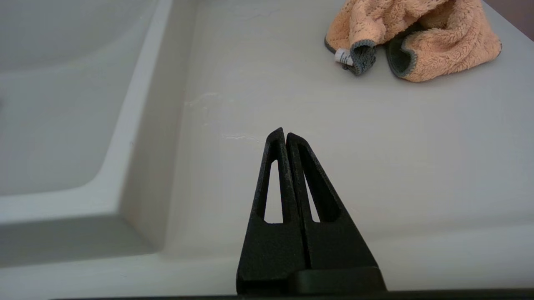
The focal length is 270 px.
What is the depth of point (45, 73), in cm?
35.8
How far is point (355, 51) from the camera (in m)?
0.242
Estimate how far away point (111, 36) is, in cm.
34.1
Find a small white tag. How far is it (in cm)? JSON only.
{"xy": [343, 56], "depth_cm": 26.6}
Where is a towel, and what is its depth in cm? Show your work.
Pixel: (417, 37)
Opposite edges: (325, 41), (499, 41)
Size in pixels = 499 − 325 = 174 px
Real size ≈ 16.8 cm
Depth = focal length × real size ÷ size in pixels = 270 × 16.8 ÷ 174 = 26.1 cm
